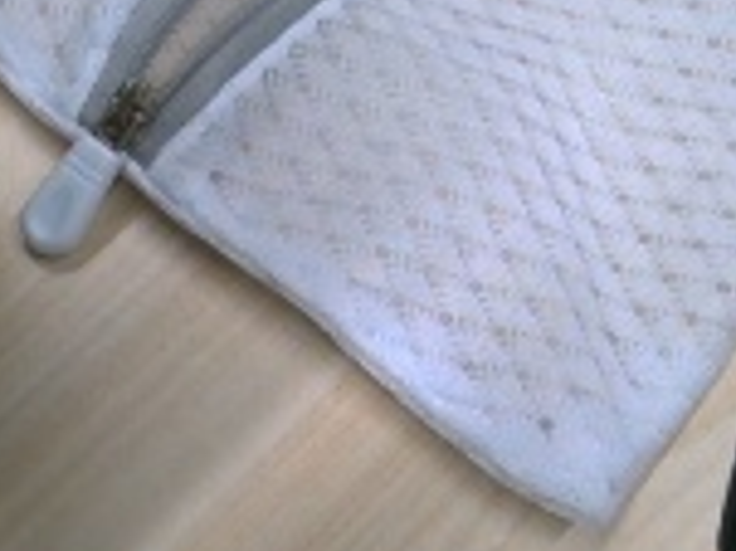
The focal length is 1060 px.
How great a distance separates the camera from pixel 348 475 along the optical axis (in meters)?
0.16

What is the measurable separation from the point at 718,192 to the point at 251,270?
7.4cm

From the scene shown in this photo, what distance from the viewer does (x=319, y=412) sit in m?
0.16

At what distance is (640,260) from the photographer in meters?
0.18

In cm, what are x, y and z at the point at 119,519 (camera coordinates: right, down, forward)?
(-3.6, 3.6, 14.9)

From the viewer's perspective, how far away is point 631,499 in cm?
16.3

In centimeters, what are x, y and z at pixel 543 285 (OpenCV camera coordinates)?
(2.5, 0.2, 17.0)

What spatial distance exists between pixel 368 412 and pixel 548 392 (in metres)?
0.03

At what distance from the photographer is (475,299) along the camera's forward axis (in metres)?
0.17

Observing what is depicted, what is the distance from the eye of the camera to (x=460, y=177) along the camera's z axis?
0.17 metres

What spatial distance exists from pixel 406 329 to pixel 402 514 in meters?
0.03

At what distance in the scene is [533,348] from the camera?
16.7 cm

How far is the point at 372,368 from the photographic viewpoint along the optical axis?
0.533ft

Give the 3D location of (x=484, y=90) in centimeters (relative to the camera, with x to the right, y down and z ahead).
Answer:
(1.8, -3.0, 18.1)

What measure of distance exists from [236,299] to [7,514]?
0.157 ft

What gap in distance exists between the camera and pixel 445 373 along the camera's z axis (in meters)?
0.16

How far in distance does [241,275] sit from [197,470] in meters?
0.03

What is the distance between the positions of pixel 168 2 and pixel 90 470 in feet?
0.26
